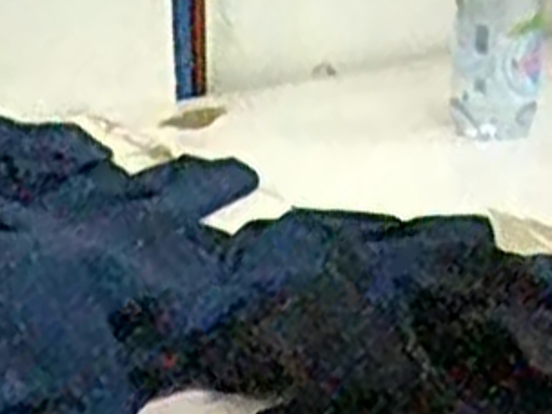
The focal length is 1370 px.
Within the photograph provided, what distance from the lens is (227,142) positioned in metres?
1.377

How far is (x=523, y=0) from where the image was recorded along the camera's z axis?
48.51 inches

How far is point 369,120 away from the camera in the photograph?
1.347 metres

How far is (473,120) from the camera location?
130.7 centimetres
